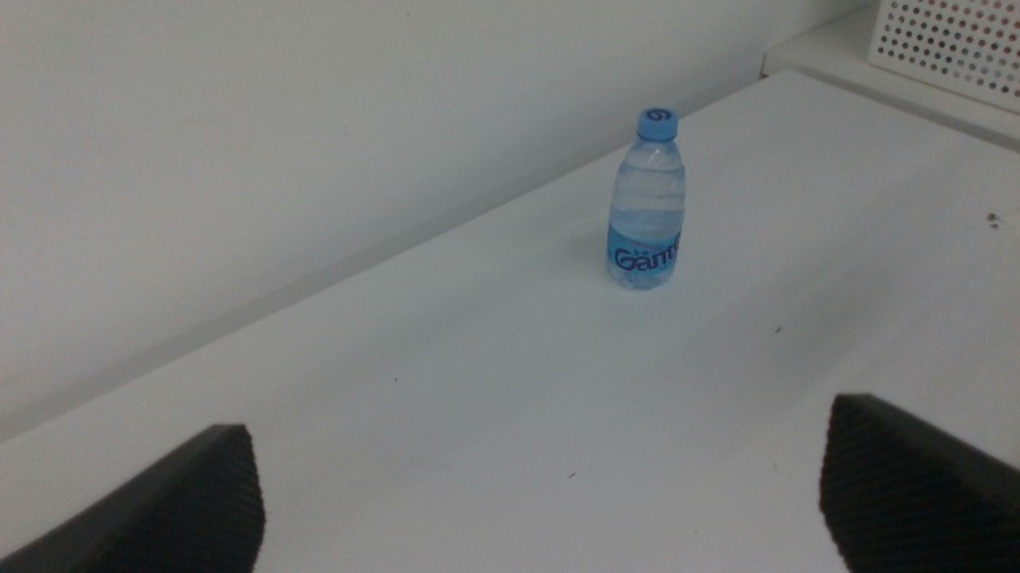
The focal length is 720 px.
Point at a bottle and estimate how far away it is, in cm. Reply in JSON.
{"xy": [647, 207], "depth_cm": 59.5}
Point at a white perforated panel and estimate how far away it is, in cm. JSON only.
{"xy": [949, 38], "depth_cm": 88.3}
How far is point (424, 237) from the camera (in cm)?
76.5
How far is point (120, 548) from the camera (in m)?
0.084
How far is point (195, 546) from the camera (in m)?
0.099
